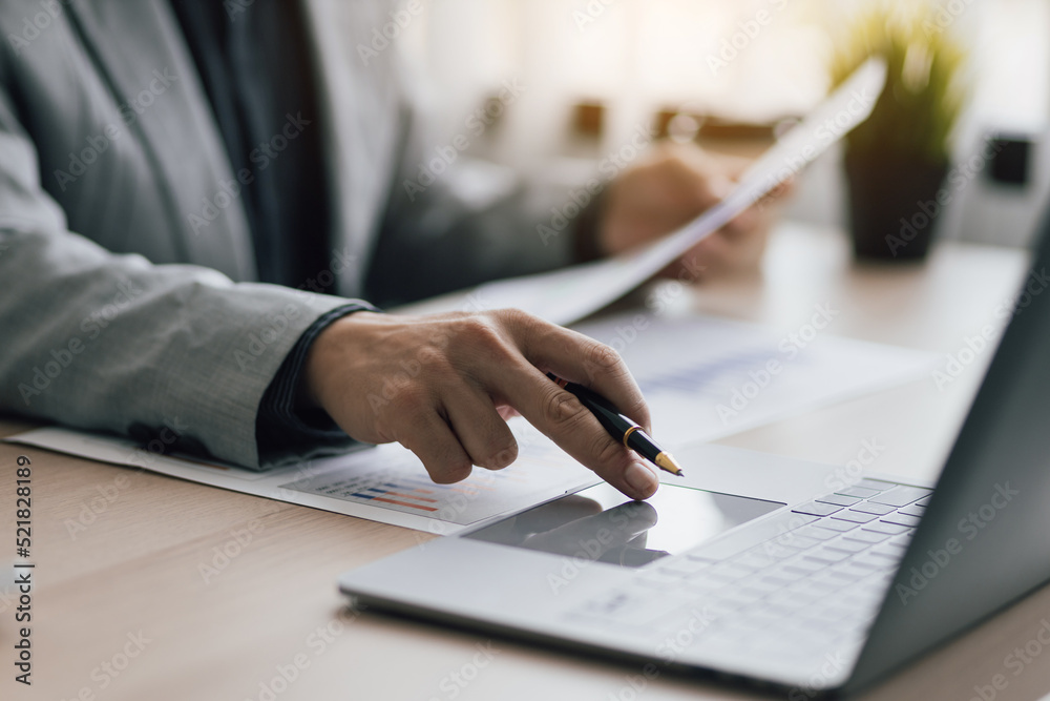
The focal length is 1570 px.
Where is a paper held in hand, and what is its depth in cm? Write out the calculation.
Pixel: (649, 261)
Opposite edges: (405, 311), (884, 80)
Size in pixels = √((884 − 405)² + (311 − 80)²) = 532 px
True size ≈ 27.0 cm
Depth = focal length × true size / size in pixels = 1570 × 27.0 / 532 = 79.7 cm
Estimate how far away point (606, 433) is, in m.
0.507
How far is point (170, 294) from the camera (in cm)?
57.0
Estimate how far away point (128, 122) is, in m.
0.760
